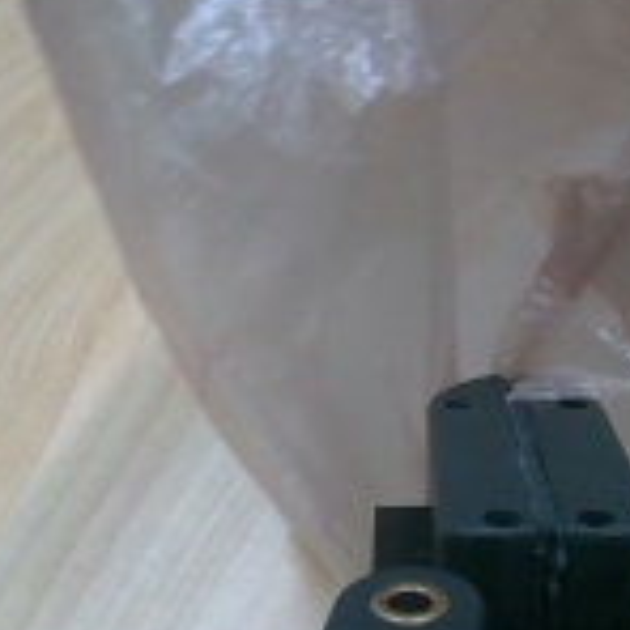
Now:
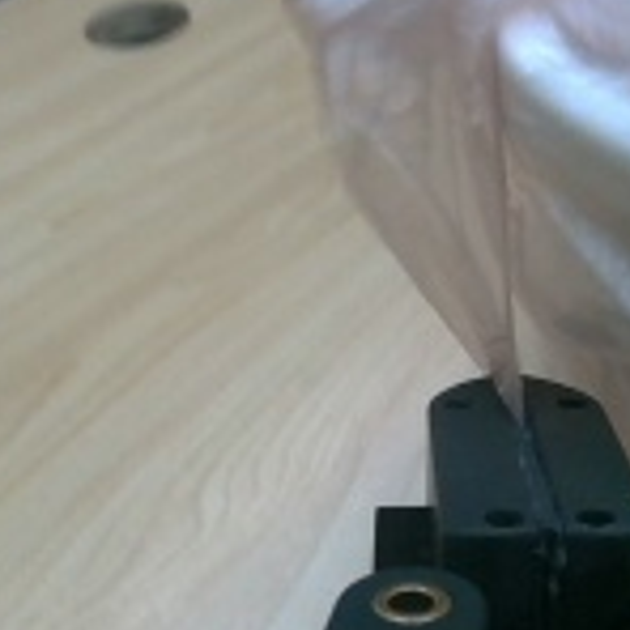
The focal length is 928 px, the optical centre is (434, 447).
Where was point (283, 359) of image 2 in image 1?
[9, 283]
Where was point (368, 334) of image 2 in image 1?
[88, 246]
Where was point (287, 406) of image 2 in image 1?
[16, 320]
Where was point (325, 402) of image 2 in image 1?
[53, 309]
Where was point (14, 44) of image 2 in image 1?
out of view
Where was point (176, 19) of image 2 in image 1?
out of view
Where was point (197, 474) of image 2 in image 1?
out of view
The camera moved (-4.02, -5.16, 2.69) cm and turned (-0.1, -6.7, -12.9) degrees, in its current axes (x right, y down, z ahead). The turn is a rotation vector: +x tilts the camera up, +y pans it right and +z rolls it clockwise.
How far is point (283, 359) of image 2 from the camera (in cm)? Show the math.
In image 1: (9, 283)
Lens distortion: small
With the camera's turn undone = (9, 283) rotated by (0.1, 6.7, 12.9) degrees = (178, 213)
Disparity in y = 213 - 359 = -146 px
Pixels from centre = 213 - 447 = -234 px
Depth = (focal length * move down - pixels from centre * move ahead) / disparity = (928 * (-5.16) - (-234) * 2.69) / (-146) = (-4788.48 - (-629.46)) / (-146) = -4159.02 / (-146) = 28.5 cm
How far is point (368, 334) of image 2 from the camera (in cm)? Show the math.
In image 1: (88, 246)
Lens distortion: small
With the camera's turn undone = (88, 246) rotated by (0.1, 6.7, 12.9) degrees = (257, 193)
Disparity in y = 193 - 334 = -141 px
Pixels from centre = 193 - 447 = -254 px
Depth = (focal length * move down - pixels from centre * move ahead) / disparity = (928 * (-5.16) - (-254) * 2.69) / (-141) = (-4788.48 - (-683.26)) / (-141) = -4105.22 / (-141) = 29.1 cm
